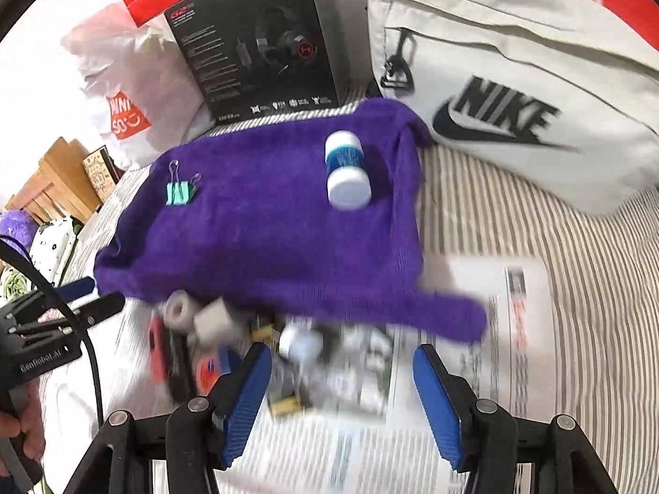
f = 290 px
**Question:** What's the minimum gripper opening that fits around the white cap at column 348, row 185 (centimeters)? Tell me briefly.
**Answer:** 3.5 cm, roughly.

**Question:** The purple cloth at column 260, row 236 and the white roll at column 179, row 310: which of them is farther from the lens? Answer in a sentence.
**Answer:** I think the purple cloth.

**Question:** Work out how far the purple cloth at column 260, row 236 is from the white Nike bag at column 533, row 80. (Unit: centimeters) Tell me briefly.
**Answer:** Close to 27.6 cm.

